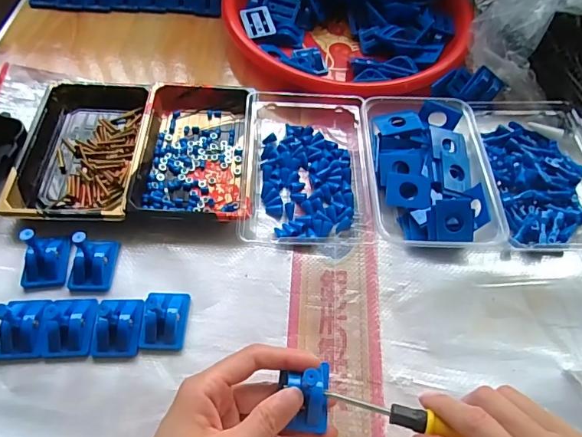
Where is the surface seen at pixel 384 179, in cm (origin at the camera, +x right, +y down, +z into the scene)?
(8.8, -3.7, 41.0)

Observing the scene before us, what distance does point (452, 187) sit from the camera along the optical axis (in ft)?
1.361

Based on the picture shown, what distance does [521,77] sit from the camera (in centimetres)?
47.6

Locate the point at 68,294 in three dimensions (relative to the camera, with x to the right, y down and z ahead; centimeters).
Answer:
(-18.3, 6.2, 36.8)

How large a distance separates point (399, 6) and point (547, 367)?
426 millimetres

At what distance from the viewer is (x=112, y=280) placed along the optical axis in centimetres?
37.6

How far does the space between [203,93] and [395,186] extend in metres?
0.229

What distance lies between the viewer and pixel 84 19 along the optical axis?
1.800 ft

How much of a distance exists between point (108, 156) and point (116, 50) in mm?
174

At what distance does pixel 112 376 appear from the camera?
336 mm

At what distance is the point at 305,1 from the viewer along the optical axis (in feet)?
1.792

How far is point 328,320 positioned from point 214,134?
22.2 centimetres

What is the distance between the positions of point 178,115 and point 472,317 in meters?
0.347

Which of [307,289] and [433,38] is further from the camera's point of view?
[433,38]

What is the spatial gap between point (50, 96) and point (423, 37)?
43.0 centimetres

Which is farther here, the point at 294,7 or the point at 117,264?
the point at 294,7

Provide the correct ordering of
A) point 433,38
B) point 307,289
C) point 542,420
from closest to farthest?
point 542,420
point 307,289
point 433,38

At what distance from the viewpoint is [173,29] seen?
54.9 centimetres

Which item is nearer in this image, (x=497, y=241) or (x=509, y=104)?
(x=497, y=241)

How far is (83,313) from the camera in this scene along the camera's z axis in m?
0.348

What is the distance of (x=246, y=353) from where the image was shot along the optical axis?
29.5 centimetres

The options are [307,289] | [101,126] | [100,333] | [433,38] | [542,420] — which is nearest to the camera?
[542,420]

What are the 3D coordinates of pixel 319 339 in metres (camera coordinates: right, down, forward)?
(0.023, 0.096, 0.358)
